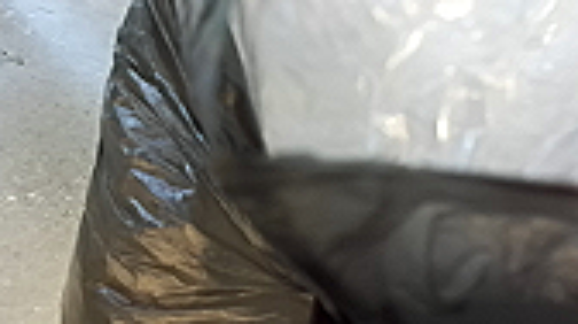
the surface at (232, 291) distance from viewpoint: 13.3 cm
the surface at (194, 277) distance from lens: 13.5 cm
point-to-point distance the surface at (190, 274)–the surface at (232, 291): 2.0 cm
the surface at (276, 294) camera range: 12.9 cm
